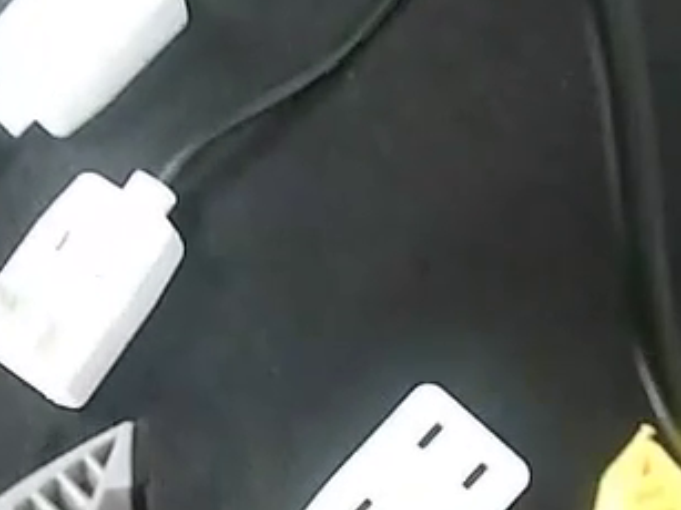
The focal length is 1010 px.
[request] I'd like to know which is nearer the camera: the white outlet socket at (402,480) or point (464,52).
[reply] That would be the white outlet socket at (402,480).
